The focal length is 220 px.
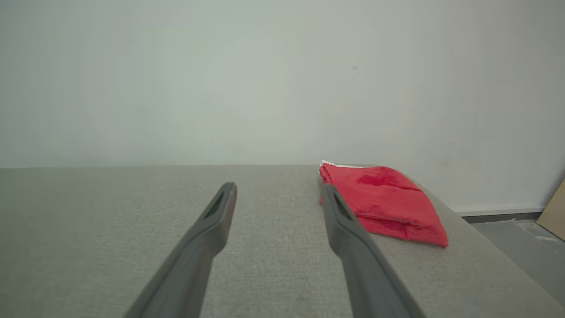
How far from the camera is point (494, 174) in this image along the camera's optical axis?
71.8 cm

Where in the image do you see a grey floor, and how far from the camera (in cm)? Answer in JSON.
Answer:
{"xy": [521, 243], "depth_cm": 74.2}

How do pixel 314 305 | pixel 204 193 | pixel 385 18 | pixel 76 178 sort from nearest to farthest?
pixel 314 305
pixel 204 193
pixel 76 178
pixel 385 18

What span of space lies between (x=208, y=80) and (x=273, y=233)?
45.8cm

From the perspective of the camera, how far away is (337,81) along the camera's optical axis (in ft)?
1.85

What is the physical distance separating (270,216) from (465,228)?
0.934 feet

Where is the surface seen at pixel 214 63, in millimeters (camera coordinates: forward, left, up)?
(530, 169, 277)

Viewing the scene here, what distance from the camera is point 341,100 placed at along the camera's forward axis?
58.5 centimetres

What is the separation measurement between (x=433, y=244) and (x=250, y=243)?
0.23 meters

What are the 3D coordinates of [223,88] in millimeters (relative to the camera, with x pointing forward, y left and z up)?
(555, 154, 227)

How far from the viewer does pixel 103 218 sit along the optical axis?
271mm

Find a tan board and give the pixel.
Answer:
(554, 212)

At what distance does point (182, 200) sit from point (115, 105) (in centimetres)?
44.0

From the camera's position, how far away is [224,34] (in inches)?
19.92

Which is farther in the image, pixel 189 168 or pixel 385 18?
pixel 385 18

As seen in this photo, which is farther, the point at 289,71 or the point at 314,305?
the point at 289,71

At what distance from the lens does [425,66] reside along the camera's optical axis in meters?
0.56

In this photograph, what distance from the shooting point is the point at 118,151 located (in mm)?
605

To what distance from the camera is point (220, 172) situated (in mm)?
418
